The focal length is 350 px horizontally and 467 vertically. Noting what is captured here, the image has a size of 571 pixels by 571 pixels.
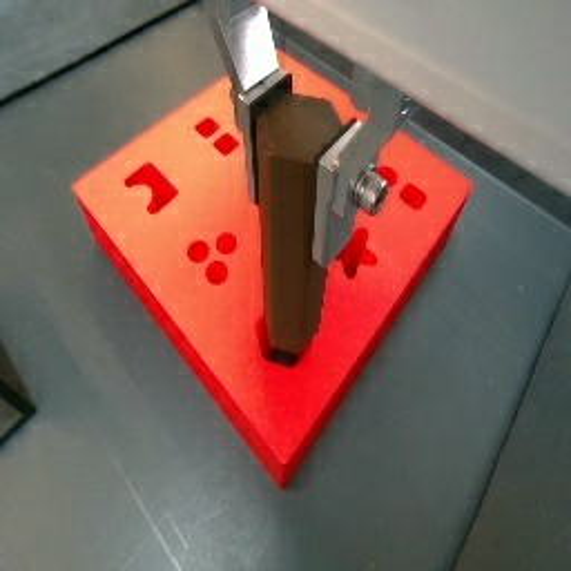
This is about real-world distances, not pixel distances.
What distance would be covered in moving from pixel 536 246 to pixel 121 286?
1.212ft

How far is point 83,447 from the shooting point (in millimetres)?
229

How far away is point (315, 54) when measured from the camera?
43.2cm

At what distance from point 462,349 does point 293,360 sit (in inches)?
5.86

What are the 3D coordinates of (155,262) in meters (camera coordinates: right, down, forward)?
(-0.084, -0.012, 0.236)

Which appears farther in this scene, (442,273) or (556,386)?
(442,273)

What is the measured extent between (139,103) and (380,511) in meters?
0.39

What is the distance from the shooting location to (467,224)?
0.33m

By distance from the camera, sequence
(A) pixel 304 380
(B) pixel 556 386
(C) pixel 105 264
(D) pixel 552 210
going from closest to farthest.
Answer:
(A) pixel 304 380, (B) pixel 556 386, (C) pixel 105 264, (D) pixel 552 210

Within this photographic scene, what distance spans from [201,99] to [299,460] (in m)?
0.25

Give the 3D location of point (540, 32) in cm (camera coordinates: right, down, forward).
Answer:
(4.0, -2.9, 5.3)

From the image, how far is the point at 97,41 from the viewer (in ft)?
1.43

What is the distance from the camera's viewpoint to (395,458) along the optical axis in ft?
0.76

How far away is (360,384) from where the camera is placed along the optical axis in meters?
0.25

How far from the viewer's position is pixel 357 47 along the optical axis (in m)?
0.07

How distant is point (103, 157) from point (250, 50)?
0.29 metres

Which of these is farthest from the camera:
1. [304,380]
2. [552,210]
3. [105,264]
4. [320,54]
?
[320,54]

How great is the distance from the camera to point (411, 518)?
0.22 metres

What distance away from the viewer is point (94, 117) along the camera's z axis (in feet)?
1.25

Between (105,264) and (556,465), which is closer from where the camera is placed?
(556,465)

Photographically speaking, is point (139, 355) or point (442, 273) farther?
point (442, 273)

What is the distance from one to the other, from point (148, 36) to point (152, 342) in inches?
13.83

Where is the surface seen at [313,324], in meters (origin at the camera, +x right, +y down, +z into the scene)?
(0.018, 0.016, 0.186)
